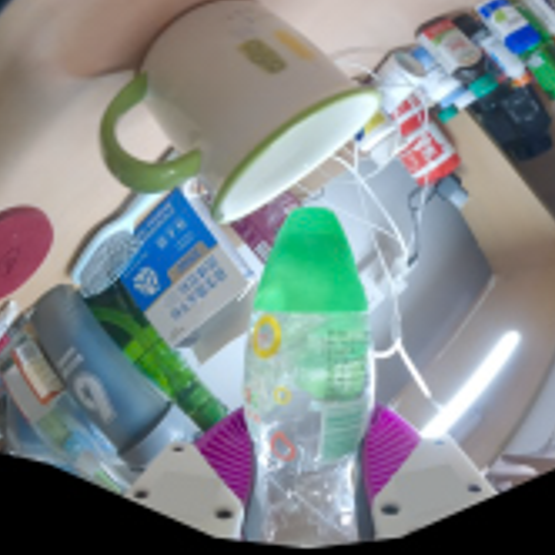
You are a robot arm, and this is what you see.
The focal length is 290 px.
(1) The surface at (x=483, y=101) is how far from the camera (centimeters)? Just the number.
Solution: 32.0
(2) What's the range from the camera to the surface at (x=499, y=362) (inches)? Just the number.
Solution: 11.9
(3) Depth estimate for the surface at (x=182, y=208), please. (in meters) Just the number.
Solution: 0.283
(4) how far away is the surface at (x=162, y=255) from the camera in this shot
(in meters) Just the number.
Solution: 0.292
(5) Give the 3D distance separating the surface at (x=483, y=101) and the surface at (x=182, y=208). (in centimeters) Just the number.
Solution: 48.1
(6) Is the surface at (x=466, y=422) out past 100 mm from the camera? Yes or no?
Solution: yes
